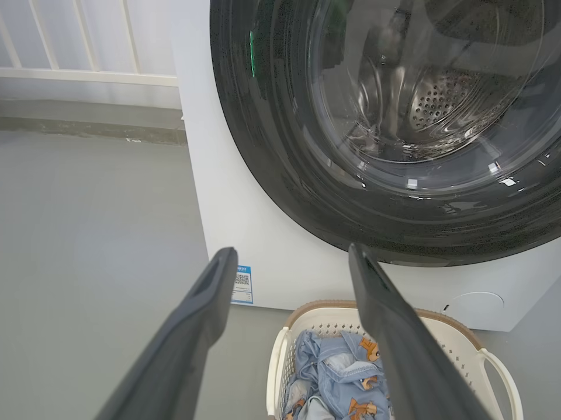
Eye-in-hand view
The grey kerb at [69, 119] is at a depth of 118.2 centimetres.
Between pixel [363, 379] and the white railing at [63, 74], the one more in the foreground is pixel [363, 379].
Comparing pixel [7, 178] with pixel [422, 343], the object at greater depth is pixel [7, 178].
